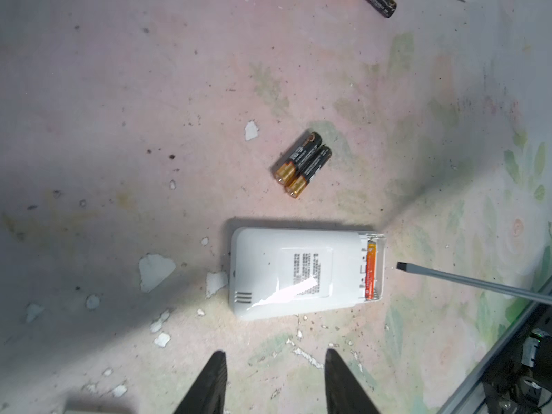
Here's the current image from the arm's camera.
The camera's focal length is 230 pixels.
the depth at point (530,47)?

About 33.5 centimetres from the camera.

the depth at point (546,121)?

About 35.5 centimetres from the camera.

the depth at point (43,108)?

About 11.4 centimetres from the camera.

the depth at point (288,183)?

About 16.2 centimetres from the camera.

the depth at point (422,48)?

About 23.7 centimetres from the camera.

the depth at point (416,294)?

About 22.4 centimetres from the camera.

